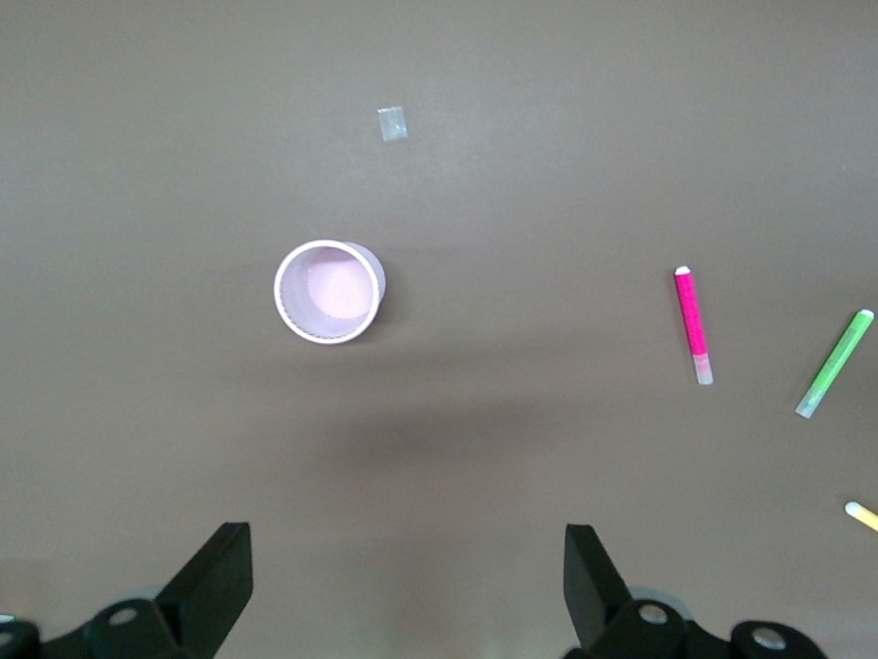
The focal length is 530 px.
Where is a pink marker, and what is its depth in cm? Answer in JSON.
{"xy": [683, 278], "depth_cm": 55.1}
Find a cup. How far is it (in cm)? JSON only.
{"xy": [327, 280], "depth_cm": 54.7}
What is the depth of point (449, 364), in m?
0.572
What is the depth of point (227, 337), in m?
0.560
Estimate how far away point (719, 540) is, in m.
0.622
